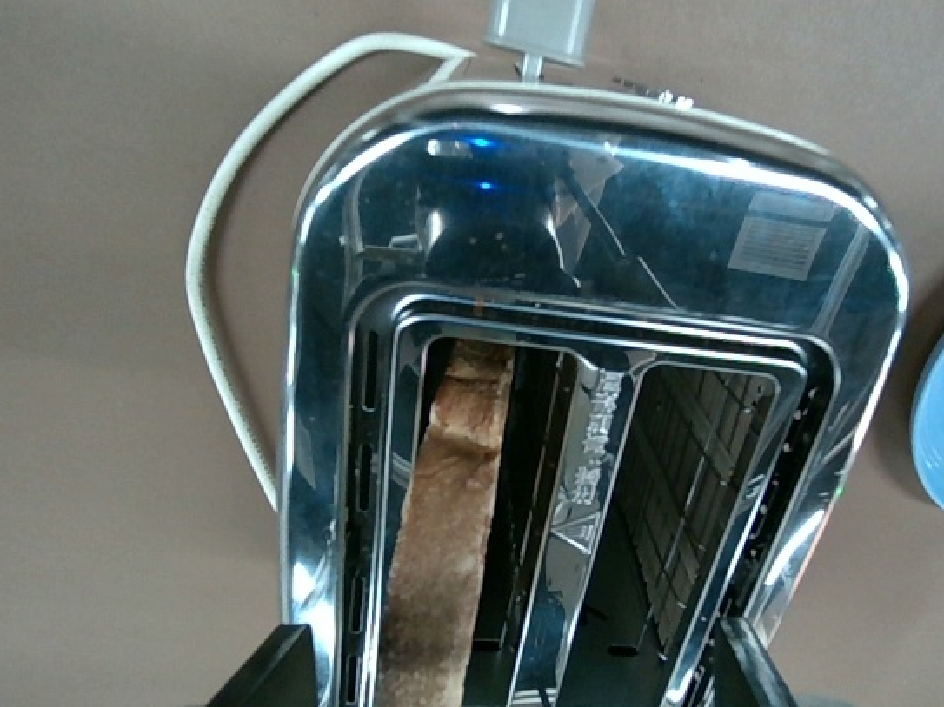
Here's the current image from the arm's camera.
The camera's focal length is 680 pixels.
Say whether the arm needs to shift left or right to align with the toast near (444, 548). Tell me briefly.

From the hand's current position, the toast near (444, 548) is to the left.

